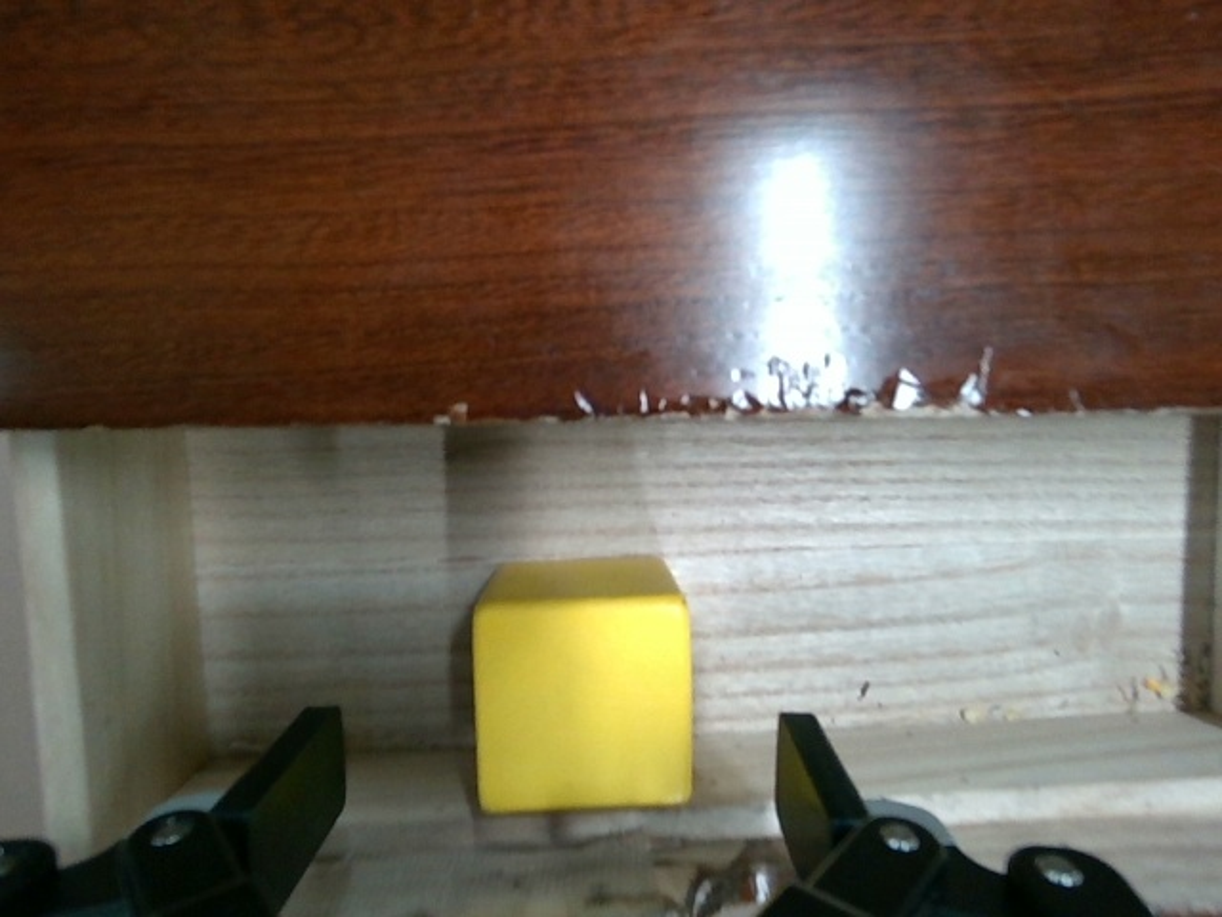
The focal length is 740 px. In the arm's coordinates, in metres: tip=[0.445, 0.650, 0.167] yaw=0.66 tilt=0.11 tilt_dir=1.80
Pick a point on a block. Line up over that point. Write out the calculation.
Block: at (581, 682)
Going straight down, the gripper lands at: (567, 723)
Error right in the picture ≈ 0.004 m
Error up in the picture ≈ 0.010 m
Picture right, in the arm's axes = (cos(yaw), sin(yaw)) = (cos(0.66), sin(0.66)) = (0.790, 0.613)
Picture up, in the arm's axes = (-sin(yaw), cos(yaw)) = (-0.613, 0.790)
Move = error right × picture right + error up × picture up = 0.004 × (0.790, 0.613) + 0.010 × (-0.613, 0.790) = (-0.003, 0.010) m
New position = tip + move = (0.445, 0.650) + (-0.003, 0.010) = (0.442, 0.660) m
Distance to move = √((-0.003)² + 0.010²) = 0.010 m
Lined up before moving (within 0.02 m)? 0.010 < 0.02, so yes
